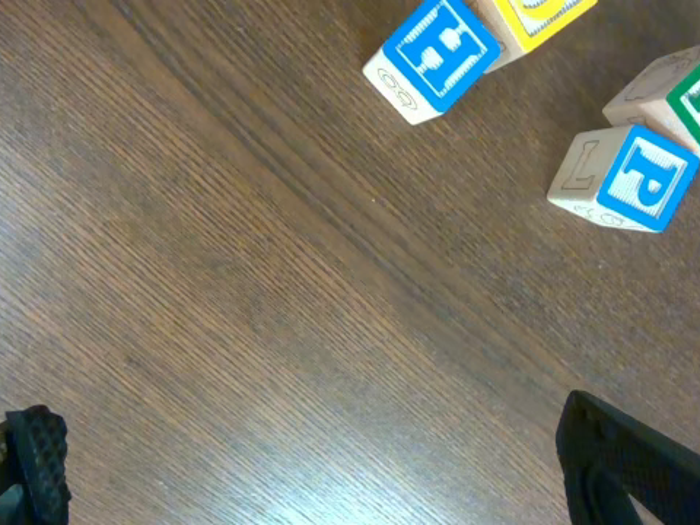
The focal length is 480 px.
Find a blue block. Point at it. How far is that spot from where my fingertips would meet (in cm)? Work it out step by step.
Where the fingertips would meet: pixel (292, 431), depth ≈ 9.5 cm
Blue block: pixel (654, 168), depth ≈ 16.6 cm
Ahead = object depth - fingertip depth = 16.6 - 9.5 = 7.1 cm
Right of the fingertips ≈ 12.7 cm
Down from the fingertips ≈ -6.8 cm
Straight-line distance = sqrt(ahead^2 + right^2 + down^2) = sqrt(7.1^2 + 12.7^2 + (-6.8)^2) = 16.1 cm
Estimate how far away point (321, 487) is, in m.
0.212
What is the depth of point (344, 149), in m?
0.188
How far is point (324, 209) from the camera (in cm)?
19.1
